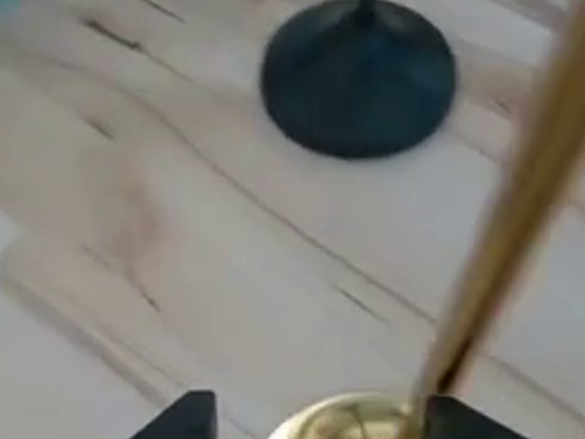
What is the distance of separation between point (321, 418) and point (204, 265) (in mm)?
61

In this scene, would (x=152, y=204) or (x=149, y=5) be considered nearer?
(x=152, y=204)

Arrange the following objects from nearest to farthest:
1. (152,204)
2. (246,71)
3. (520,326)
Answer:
(520,326) < (152,204) < (246,71)

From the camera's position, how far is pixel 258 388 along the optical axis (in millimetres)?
217

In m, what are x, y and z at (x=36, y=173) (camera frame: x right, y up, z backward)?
(-0.087, 0.015, -0.258)

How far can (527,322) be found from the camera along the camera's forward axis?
229 mm

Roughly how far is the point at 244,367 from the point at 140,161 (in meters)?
0.08

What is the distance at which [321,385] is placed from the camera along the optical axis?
218 mm

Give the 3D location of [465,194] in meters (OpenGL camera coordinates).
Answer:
(0.056, 0.007, -0.254)

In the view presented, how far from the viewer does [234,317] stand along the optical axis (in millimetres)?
230

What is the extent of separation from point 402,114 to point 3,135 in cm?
13.7

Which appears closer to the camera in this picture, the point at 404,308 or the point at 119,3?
the point at 404,308

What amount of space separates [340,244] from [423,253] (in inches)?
1.01

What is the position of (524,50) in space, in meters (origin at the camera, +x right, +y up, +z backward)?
(0.083, 0.060, -0.288)

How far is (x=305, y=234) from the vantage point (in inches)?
9.66

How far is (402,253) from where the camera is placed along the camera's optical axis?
0.793 ft

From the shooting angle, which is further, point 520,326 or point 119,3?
point 119,3

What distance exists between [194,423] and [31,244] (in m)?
0.17

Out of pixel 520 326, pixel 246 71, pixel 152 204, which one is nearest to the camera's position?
pixel 520 326

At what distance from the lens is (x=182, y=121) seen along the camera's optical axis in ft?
0.89

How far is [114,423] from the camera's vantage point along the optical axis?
211mm

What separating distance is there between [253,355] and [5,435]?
0.07 metres

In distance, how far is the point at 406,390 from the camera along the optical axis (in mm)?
218
